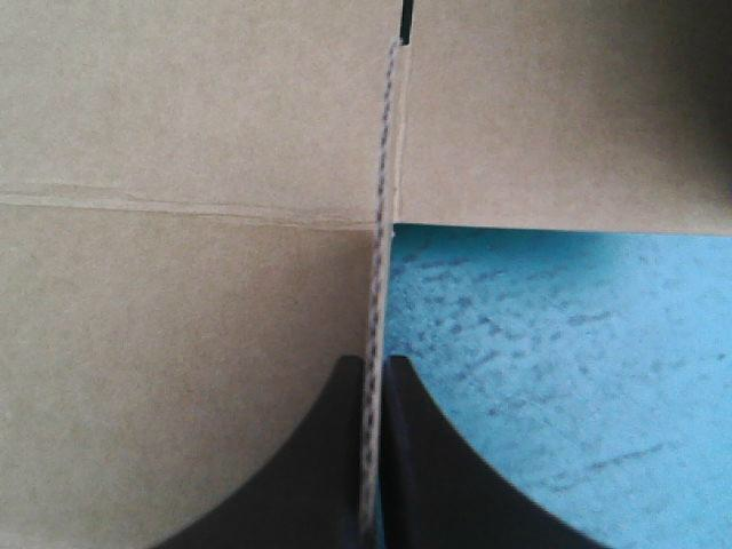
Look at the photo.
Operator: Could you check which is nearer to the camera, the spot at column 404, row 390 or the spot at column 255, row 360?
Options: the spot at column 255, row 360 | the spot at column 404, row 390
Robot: the spot at column 404, row 390
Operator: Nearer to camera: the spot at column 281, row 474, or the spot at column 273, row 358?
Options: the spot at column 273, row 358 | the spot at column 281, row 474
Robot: the spot at column 281, row 474
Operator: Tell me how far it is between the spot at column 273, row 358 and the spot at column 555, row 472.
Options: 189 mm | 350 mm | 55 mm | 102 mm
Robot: 102 mm
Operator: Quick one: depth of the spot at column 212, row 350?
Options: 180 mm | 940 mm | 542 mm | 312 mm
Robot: 180 mm
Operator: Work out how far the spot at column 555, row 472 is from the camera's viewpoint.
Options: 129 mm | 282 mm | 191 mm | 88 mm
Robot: 191 mm
